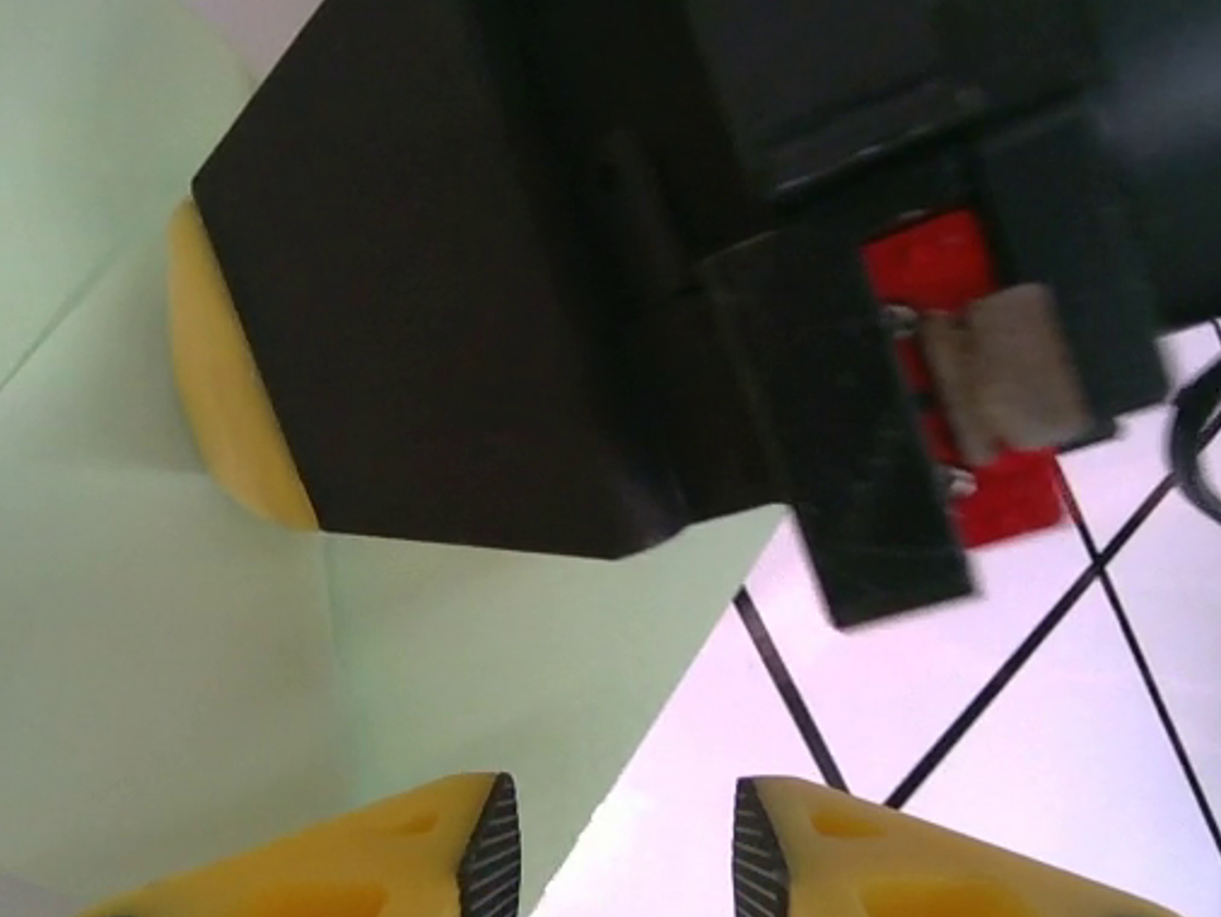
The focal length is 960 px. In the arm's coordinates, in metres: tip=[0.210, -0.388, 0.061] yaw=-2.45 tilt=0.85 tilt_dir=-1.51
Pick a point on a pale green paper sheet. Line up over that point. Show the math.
Pale green paper sheet: pixel (117, 681)
Going straight down, the gripper lands at: (422, 768)
Offset right in the picture ≈ -0.040 m
Offset up in the picture ≈ 0.013 m
Picture right, in the arm's axes = (cos(yaw), sin(yaw)) = (cos(-2.45), sin(-2.45)) = (-0.770, -0.638)
Picture up, in the arm's axes = (-sin(yaw), cos(yaw)) = (0.638, -0.770)
Move = offset right × picture right + offset up × picture up = -0.040 × (-0.770, -0.638) + 0.013 × (0.638, -0.770) = (0.039, 0.016) m
Goal = tip + move = (0.210, -0.388) + (0.039, 0.016) = (0.249, -0.372) m
Distance to move = √(0.039² + 0.016²) = 0.042 m
Already lined up (within 0.02 m)? 0.042 ≥ 0.02, so no
